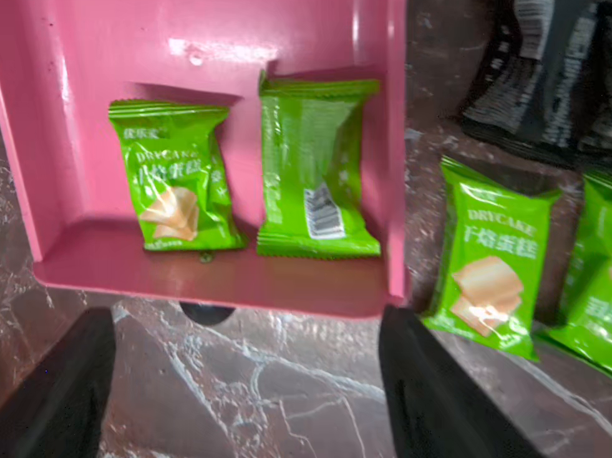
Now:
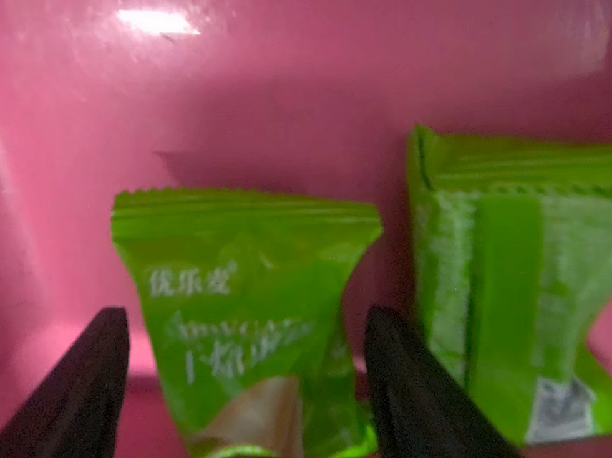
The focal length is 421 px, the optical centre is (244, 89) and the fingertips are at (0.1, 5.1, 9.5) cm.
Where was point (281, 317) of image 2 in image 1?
[181, 151]
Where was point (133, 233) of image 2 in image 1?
[118, 115]
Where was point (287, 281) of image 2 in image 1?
[184, 135]
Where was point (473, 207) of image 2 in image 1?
[276, 104]
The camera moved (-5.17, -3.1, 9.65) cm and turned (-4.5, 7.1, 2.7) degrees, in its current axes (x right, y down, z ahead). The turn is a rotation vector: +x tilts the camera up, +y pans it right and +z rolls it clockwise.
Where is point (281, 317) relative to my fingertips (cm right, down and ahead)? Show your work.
Match in image 1: (181, 151)
Lens distortion: small
Corrected for the turn = (181, 151) rotated by (4.5, -7.1, -2.7) degrees = (129, 123)
Shift in y = 123 - 317 = -194 px
Pixels from centre = 123 - 89 = 34 px
Depth = (focal length · move down - pixels from centre · move ahead) / shift = (421 · (-3.1) - 34 · 9.65) / (-194) = (-1305.1 - 328.1) / (-194) = -1633.2 / (-194) = 8.4 cm
Right of the camera ≈ 0.7 cm
Down from the camera ≈ 4.3 cm
Offset = (right, down, depth) - fingertips = (0.7, 4.3, 8.4) - (0.1, 5.1, 9.5) = (0.6, -0.8, -1.1) cm
Between the fingers? maybe
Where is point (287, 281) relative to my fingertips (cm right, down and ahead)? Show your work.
Match in image 1: (184, 135)
Lens distortion: small
Corrected for the turn = (184, 135) rotated by (4.5, -7.1, -2.7) degrees = (132, 107)
Shift in y = 107 - 281 = -174 px
Pixels from centre = 107 - 89 = 18 px
Depth = (focal length · move down - pixels from centre · move ahead) / shift = (421 · (-3.1) - 18 · 9.65) / (-174) = (-1305.1 - 173.7) / (-174) = -1478.8 / (-174) = 8.5 cm
Right of the camera ≈ 0.9 cm
Down from the camera ≈ 3.6 cm
Offset = (right, down, depth) - fingertips = (0.9, 3.6, 8.5) - (0.1, 5.1, 9.5) = (0.8, -1.5, -1.0) cm
Between the fingers? maybe
